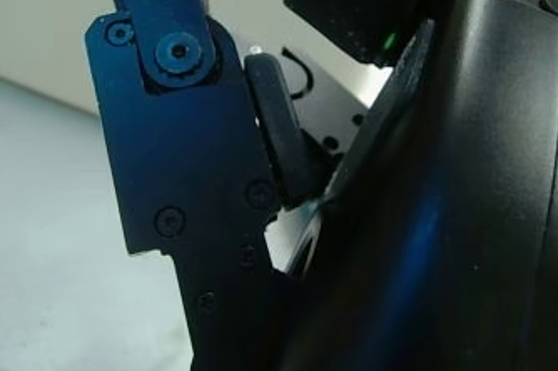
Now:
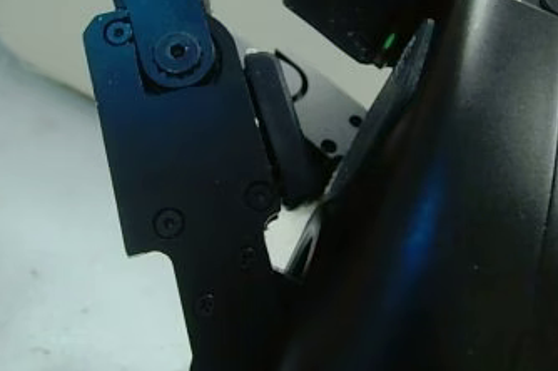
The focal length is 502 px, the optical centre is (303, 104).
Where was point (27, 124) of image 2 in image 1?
out of view
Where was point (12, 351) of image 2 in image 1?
out of view
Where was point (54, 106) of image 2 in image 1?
out of view
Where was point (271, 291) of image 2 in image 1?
on the gripper
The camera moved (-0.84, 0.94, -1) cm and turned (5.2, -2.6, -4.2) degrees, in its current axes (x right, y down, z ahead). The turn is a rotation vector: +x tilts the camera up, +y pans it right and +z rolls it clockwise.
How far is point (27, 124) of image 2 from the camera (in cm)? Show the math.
Same point in image 1: out of view, so can't triangulate
Depth by eye ≈ 22.2 cm
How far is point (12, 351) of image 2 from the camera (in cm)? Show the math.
Same point in image 1: out of view, so can't triangulate
Depth by eye ≈ 14.4 cm
